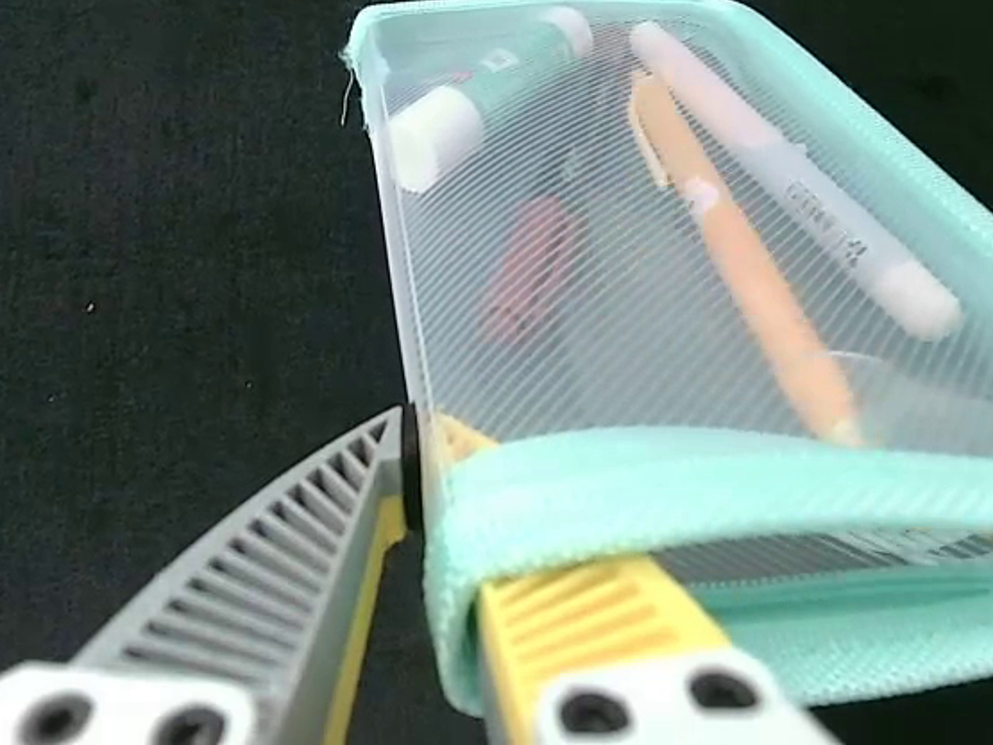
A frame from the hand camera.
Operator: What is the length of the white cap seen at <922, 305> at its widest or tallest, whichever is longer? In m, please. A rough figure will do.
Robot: Roughly 0.02 m.
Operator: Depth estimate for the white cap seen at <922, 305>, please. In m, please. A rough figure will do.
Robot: Roughly 0.19 m.
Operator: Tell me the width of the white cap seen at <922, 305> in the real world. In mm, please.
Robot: Roughly 13 mm.
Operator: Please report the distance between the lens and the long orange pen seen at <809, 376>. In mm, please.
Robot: Roughly 184 mm.
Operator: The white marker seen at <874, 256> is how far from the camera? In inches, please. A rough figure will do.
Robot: Roughly 8 in.
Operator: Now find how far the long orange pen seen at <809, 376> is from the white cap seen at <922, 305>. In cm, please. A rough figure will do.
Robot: Roughly 3 cm.
